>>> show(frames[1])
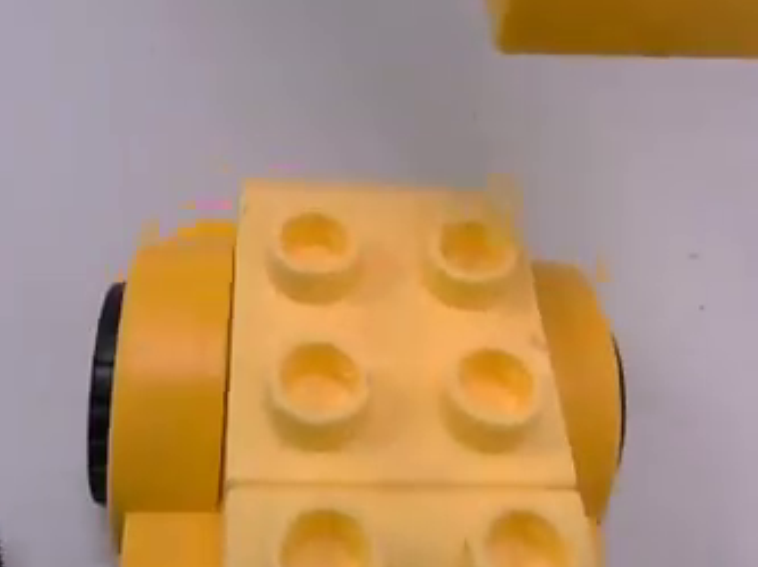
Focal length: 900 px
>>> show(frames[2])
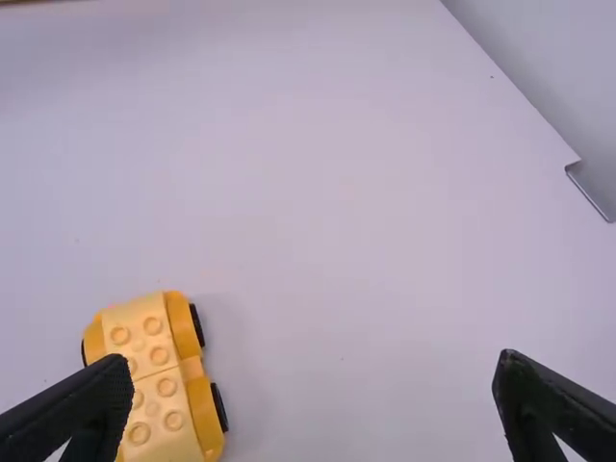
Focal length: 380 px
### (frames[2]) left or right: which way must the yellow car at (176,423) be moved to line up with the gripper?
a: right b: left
a

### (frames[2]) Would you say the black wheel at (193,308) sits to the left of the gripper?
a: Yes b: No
a

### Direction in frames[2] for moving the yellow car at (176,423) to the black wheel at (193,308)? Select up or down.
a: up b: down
a

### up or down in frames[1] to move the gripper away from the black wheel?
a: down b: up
a

